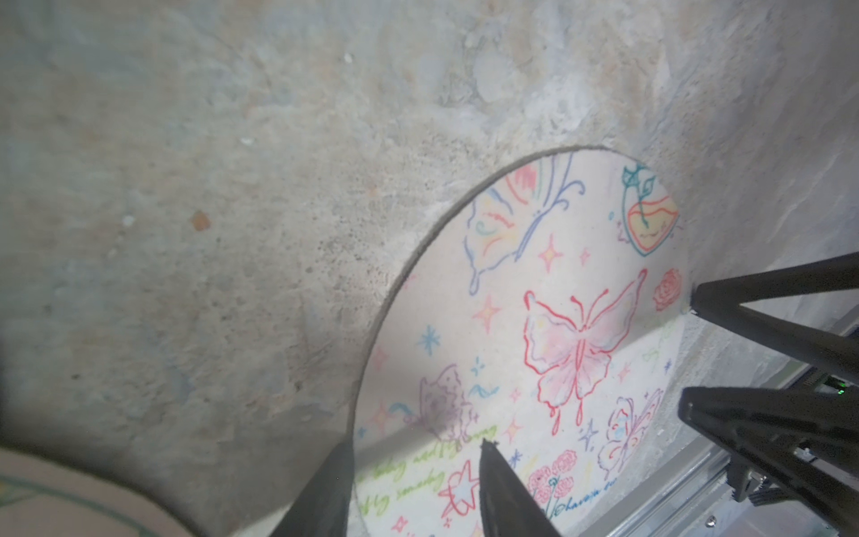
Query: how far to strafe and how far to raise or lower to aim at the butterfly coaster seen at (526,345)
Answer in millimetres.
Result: Right 39 millimetres, then up 16 millimetres
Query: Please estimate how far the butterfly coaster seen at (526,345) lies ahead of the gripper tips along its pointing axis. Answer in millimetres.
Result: 27 millimetres
